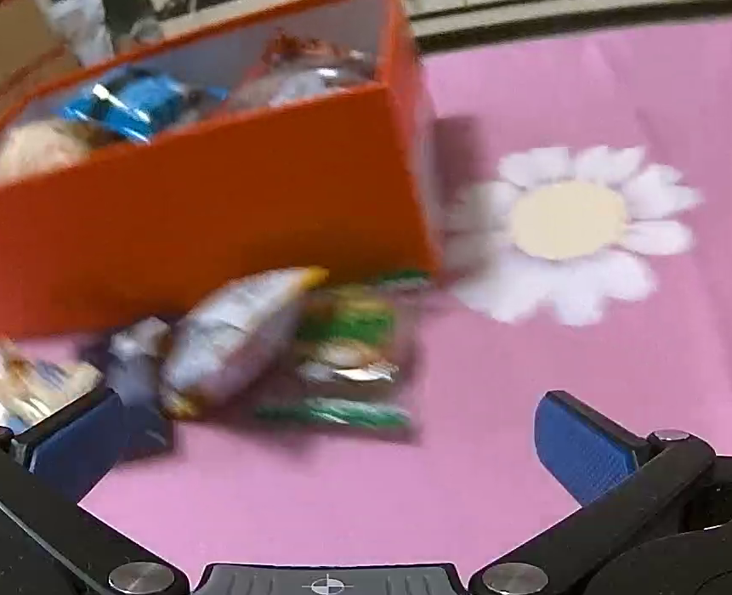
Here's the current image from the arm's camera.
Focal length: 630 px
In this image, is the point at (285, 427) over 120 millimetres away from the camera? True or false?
True
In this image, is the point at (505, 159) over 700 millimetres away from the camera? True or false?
False
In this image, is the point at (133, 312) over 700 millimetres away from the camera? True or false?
False
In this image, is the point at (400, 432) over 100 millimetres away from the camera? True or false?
True
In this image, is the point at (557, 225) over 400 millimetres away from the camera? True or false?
False
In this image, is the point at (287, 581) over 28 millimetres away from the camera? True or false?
True
